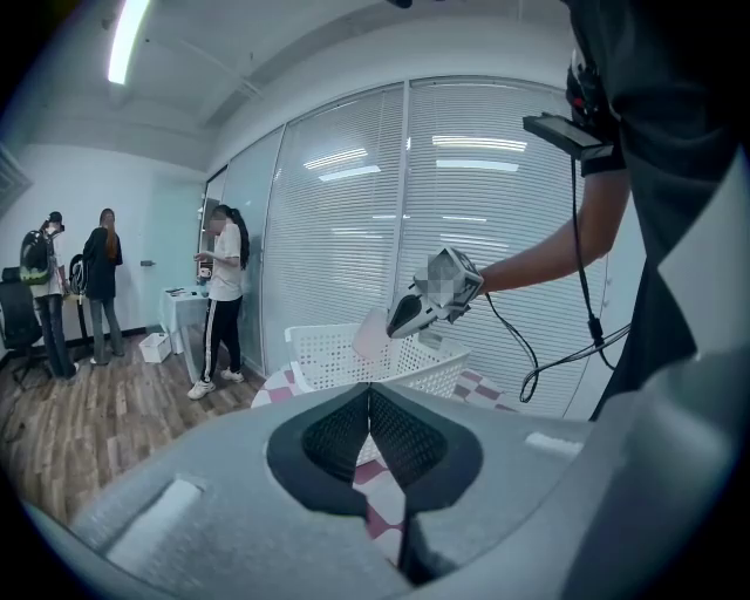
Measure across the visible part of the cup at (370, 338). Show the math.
Actual size ~ 11.3 cm
Edge pixels: (362, 356), (385, 310)
Apparent size = sqrt((385 - 362)**2 + (356 - 310)**2) = 51 px
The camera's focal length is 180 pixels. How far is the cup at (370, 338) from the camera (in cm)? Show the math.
Distance from the camera = focal length * actual size / apparent size = 180 * 11.3 / 51 = 39.9 cm
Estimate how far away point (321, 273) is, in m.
1.11
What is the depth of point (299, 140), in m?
1.12
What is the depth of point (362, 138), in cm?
91.5
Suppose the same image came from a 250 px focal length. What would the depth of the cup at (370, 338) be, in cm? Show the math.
Distance from the camera = focal length * actual size / apparent size = 250 * 11.3 / 51 = 55.4 cm
